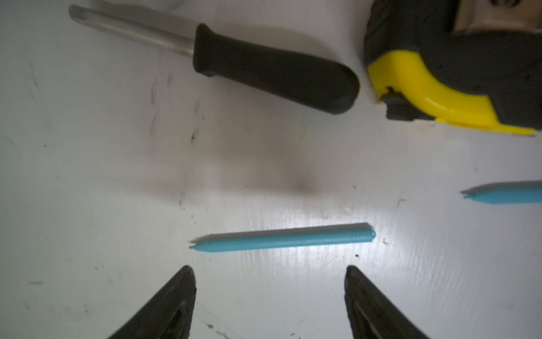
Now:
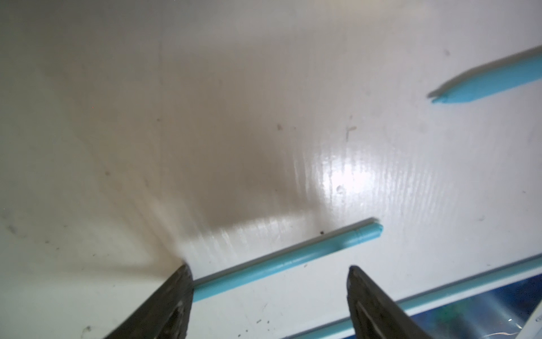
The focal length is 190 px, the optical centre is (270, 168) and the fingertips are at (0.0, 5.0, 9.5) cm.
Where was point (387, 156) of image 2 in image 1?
[426, 224]
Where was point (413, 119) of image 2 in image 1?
[447, 205]
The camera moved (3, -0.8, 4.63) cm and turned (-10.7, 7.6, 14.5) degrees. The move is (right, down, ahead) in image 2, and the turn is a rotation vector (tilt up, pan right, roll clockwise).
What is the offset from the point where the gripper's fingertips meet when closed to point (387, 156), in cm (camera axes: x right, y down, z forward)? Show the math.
Match in image 1: (426, 224)
Lens distortion: small
With the camera's turn undone = (426, 224) rotated by (10.7, -7.6, -14.5) degrees = (389, 151)
Disparity in y = 151 − 156 = -5 px, too small to triangulate
Depth by eye ≈ 8.3 cm
Right of the camera = (x − centre x) × depth ÷ focal length = (387 − 270) × 8.3 ÷ 190 = 5.1 cm
Down from the camera = (y − centre y) × depth ÷ focal length = (156 − 168) × 8.3 ÷ 190 = -0.5 cm
Offset = (right, down, depth) − fingertips = (5.1, -0.5, 8.3) − (0.0, 5.0, 9.5) = (5.1, -5.5, -1.2) cm
If I closed now, would that point be between the fingertips? no
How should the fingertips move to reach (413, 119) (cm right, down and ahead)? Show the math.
Match in image 1: (447, 205)
Lens distortion: small, but non-square pixels can throw off triangulation
Depth by eye ≈ 7.7 cm
Right of the camera = (x − centre x) × depth ÷ focal length = (413 − 270) × 7.7 ÷ 190 = 5.8 cm
Down from the camera = (y − centre y) × depth ÷ focal length = (119 − 168) × 7.7 ÷ 190 = -2.0 cm
Offset = (right, down, depth) − fingertips = (5.8, -2.0, 7.7) − (0.0, 5.0, 9.5) = (5.8, -7.0, -1.8) cm
If I closed now, would that point be between the fingertips? no
